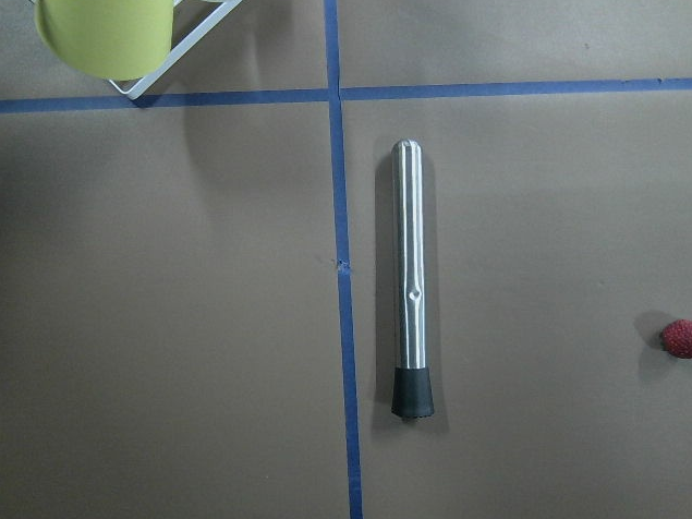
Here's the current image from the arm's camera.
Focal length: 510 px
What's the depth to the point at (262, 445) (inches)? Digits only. 15.3
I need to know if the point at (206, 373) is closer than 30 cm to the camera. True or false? false
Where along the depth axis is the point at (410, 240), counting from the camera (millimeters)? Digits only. 381
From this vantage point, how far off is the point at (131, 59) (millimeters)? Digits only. 290
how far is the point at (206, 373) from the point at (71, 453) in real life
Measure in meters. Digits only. 0.116
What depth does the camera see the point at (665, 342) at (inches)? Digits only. 15.7
